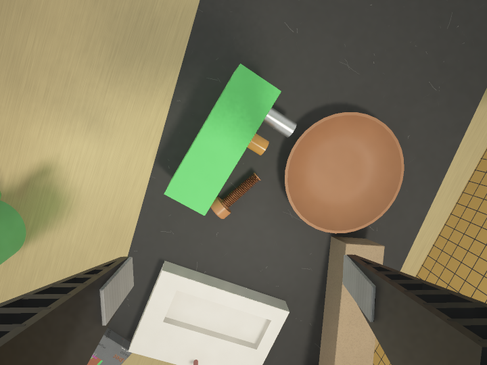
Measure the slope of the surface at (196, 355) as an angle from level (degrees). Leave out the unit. 0
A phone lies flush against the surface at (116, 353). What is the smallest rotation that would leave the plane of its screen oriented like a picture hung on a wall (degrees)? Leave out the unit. 90
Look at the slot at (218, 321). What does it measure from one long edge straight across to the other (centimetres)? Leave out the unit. 4.2
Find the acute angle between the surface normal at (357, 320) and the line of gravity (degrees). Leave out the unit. 12
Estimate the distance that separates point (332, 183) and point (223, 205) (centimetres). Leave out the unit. 12.6
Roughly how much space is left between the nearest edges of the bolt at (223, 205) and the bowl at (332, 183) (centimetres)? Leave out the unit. 2.6
